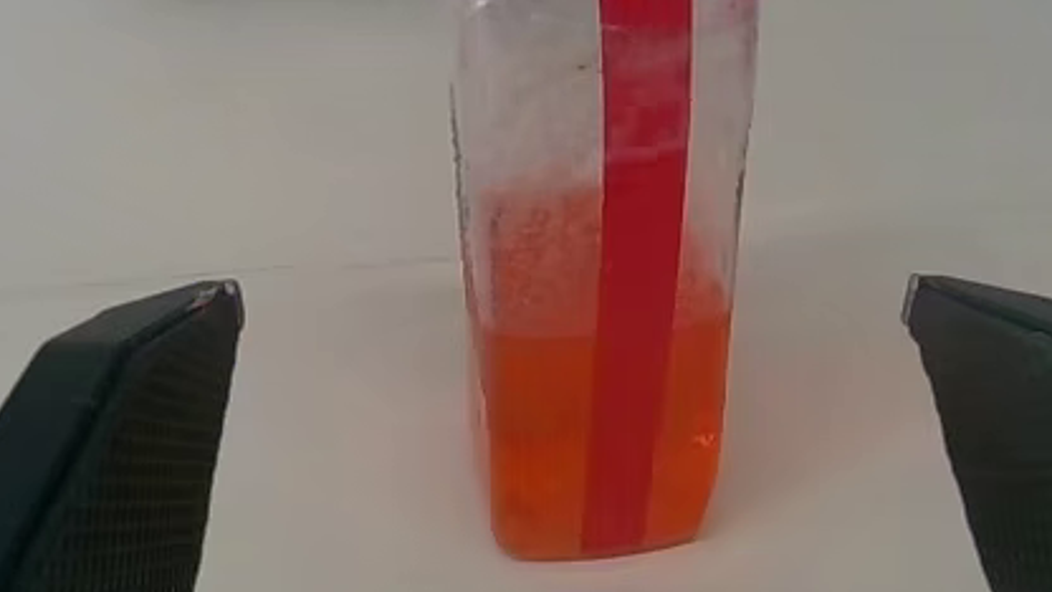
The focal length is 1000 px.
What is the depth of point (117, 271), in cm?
25.5
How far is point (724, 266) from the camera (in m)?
0.15
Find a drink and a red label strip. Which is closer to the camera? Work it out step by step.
Drink: pixel (603, 438), depth ~ 16.0 cm
Red label strip: pixel (630, 18), depth ~ 13.0 cm
Depths: 13.0 < 16.0
Closer to the camera: red label strip
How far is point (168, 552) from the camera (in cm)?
7.9
